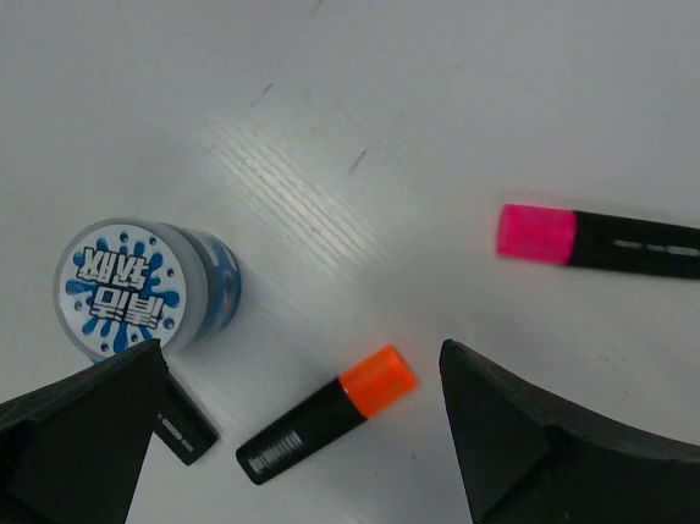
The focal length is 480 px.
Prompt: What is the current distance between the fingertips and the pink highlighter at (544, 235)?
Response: Approx. 14.7 cm

